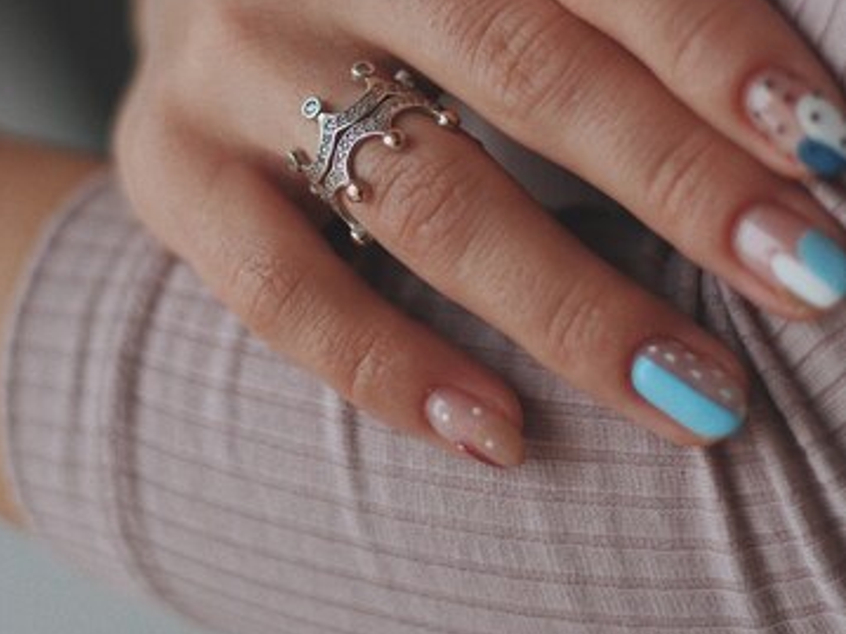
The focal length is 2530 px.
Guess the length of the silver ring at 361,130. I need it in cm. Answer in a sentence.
Along its longest axis, the silver ring at 361,130 measures 1.9 centimetres.

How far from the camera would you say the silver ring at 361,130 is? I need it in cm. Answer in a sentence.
In this image, the depth of the silver ring at 361,130 is roughly 31.3 centimetres.

